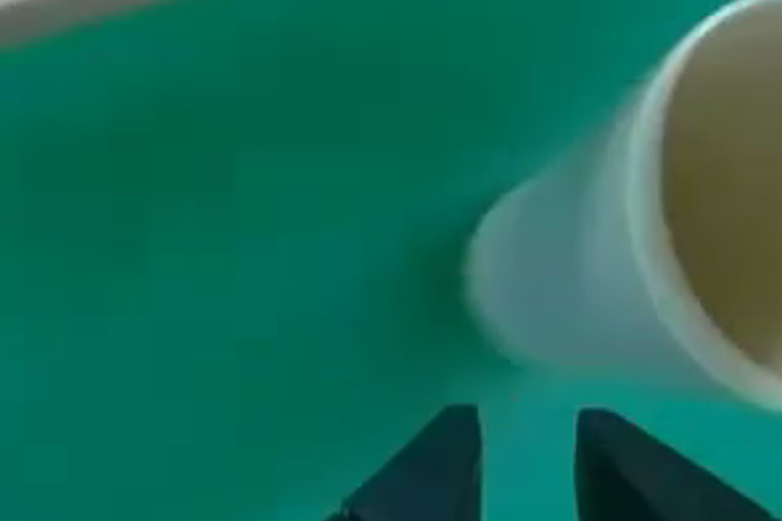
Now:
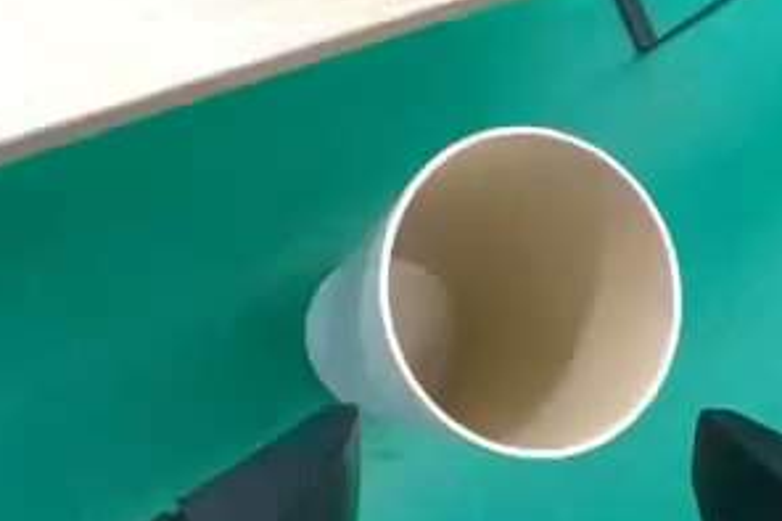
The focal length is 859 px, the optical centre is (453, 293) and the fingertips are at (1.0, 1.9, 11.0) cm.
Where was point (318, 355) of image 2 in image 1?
[496, 303]
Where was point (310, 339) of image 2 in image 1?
[480, 284]
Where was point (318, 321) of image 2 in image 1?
[494, 257]
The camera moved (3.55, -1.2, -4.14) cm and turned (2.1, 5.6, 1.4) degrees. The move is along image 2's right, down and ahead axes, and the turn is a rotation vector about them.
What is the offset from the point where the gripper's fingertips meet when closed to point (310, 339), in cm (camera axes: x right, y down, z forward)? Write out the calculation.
In image 1: (480, 284)
Lens distortion: small
Without the rotation = (480, 284) rotated by (-2.1, -5.6, -1.4) degrees = (396, 316)
Shift in x = 396 - 310 = 86 px
Pixels from centre = 396 - 453 = -57 px
Depth = (focal length * move right - pixels from centre * move ahead) / shift = (859 * 3.55 - (-57) * (-4.14)) / 86 = (3049.45 - 235.98) / 86 = 2813.47 / 86 = 32.7 cm
Right of the camera = (x - centre x) * depth / focal length = (310 - 453) * 32.7 / 859 = -5.4 cm
Down from the camera = (y - centre y) * depth / focal length = (339 - 293) * 32.7 / 859 = 1.8 cm
Offset = (right, down, depth) - fingertips = (-5.4, 1.8, 32.7) - (1.0, 1.9, 11.0) = (-6.4, -0.1, 21.7) cm
Between the fingers? no
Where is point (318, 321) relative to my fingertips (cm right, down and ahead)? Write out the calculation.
In image 1: (494, 257)
Lens distortion: small
Without the rotation = (494, 257) rotated by (-2.1, -5.6, -1.4) degrees = (409, 289)
Shift in x = 409 - 318 = 91 px
Pixels from centre = 409 - 453 = -44 px
Depth = (focal length * move right - pixels from centre * move ahead) / shift = (859 * 3.55 - (-44) * (-4.14)) / 91 = (3049.45 - 182.16) / 91 = 2867.29 / 91 = 31.5 cm
Right of the camera = (x - centre x) * depth / focal length = (318 - 453) * 31.5 / 859 = -5.0 cm
Down from the camera = (y - centre y) * depth / focal length = (321 - 293) * 31.5 / 859 = 1.0 cm
Offset = (right, down, depth) - fingertips = (-5.0, 1.0, 31.5) - (1.0, 1.9, 11.0) = (-6.0, -0.9, 20.5) cm
Between the fingers? no
